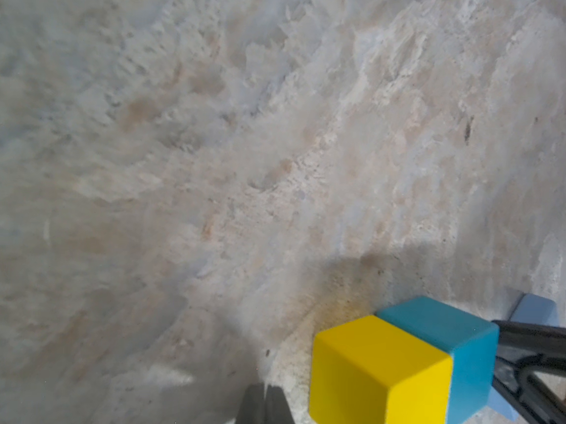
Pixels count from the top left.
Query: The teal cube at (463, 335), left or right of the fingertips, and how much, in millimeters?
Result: 68 millimeters right.
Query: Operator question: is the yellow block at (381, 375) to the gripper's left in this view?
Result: No
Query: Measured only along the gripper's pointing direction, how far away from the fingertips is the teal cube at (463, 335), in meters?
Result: 0.018 meters from the fingertips.
